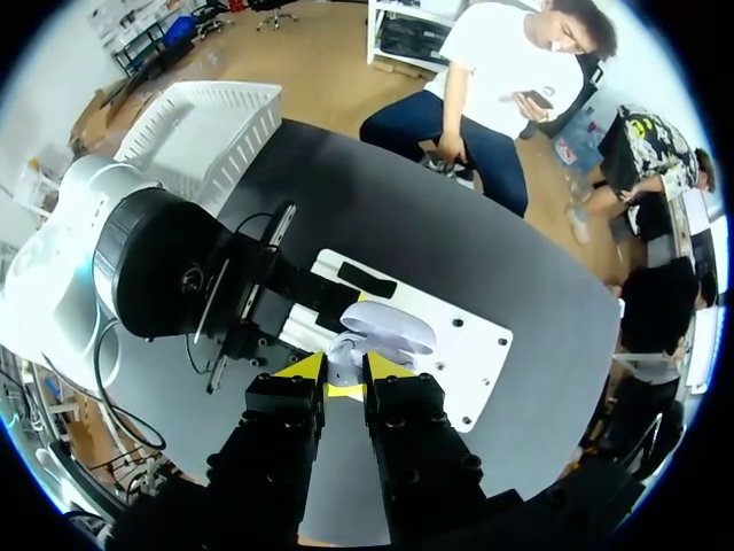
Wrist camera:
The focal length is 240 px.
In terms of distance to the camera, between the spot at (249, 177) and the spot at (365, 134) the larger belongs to the spot at (365, 134).
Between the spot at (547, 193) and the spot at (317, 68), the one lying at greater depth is the spot at (317, 68).
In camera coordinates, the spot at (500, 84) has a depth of 514 mm.
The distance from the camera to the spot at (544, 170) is 1190 mm.
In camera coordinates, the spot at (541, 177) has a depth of 1179 mm.
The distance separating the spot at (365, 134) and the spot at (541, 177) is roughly 1296 mm.
